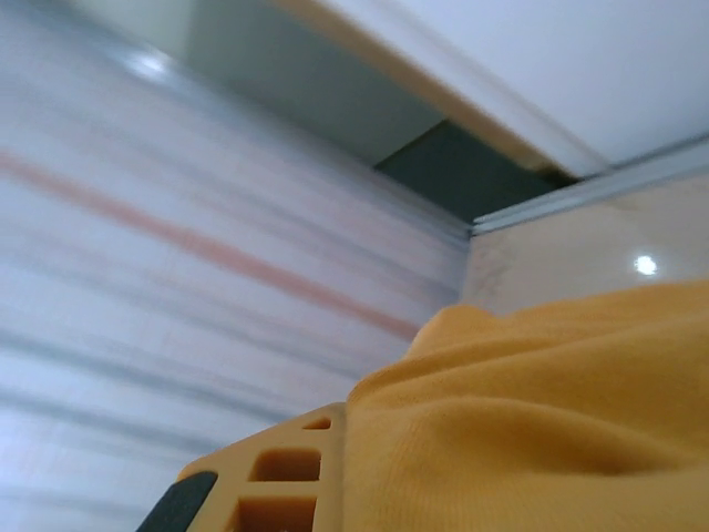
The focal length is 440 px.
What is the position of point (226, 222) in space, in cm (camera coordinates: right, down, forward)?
(-21.6, -7.1, 75.3)

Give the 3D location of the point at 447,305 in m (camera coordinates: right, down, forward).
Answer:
(0.203, 0.090, 0.933)

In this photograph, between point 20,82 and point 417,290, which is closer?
point 20,82

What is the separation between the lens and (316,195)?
83.2 centimetres

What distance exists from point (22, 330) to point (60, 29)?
46.2cm

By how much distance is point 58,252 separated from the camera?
64.0 centimetres

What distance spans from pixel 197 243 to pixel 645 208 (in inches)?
26.46

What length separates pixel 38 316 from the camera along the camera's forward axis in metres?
0.620

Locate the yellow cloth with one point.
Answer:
(532, 421)

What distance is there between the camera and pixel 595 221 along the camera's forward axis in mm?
654

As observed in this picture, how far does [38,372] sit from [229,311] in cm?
27.8

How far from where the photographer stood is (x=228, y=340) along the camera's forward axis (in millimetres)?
731

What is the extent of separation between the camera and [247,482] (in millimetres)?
61

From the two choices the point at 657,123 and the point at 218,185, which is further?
the point at 218,185

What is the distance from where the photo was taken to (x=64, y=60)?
0.670m

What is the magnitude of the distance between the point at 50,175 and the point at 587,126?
827 millimetres

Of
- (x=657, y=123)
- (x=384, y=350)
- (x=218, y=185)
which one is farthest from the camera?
(x=384, y=350)

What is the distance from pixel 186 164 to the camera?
733mm
